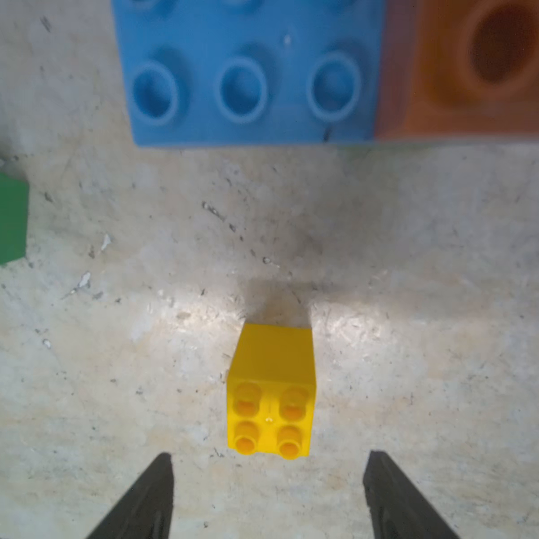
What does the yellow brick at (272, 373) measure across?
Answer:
3.2 cm
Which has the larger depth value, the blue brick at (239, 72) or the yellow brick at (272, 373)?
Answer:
the yellow brick
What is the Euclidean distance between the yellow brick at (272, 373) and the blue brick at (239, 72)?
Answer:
8.8 cm
